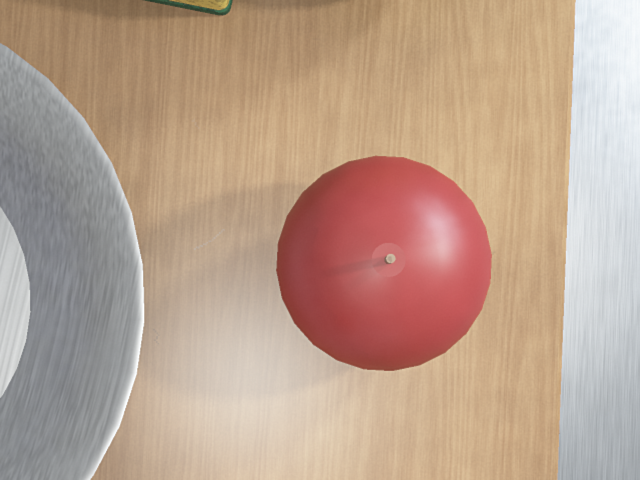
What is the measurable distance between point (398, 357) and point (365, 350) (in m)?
0.010

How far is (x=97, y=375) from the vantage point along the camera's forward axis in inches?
12.27

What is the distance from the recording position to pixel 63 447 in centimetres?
31.1

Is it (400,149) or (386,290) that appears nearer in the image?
(386,290)

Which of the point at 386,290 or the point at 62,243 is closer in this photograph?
the point at 386,290

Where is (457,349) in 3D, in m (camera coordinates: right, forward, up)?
(0.047, 0.328, -0.038)

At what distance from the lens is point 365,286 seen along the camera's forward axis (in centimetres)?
27.0

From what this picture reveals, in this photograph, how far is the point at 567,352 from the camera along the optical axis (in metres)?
1.257

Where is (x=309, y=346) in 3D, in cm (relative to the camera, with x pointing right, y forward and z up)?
(-0.4, 32.9, -3.7)

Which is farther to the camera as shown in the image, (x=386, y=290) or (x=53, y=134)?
(x=53, y=134)

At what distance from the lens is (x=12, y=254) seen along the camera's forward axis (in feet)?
1.078

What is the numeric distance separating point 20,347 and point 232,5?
0.139 metres

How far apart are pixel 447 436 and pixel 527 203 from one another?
85mm

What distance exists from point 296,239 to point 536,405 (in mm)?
109

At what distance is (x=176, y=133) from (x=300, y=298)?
88mm

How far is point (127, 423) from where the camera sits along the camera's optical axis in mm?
329

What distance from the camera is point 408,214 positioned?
271 mm

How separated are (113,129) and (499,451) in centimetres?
17.4

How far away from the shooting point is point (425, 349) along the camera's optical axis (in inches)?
11.06

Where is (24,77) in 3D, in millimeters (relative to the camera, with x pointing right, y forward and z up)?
(-97, 313, 53)

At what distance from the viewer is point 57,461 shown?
1.018ft
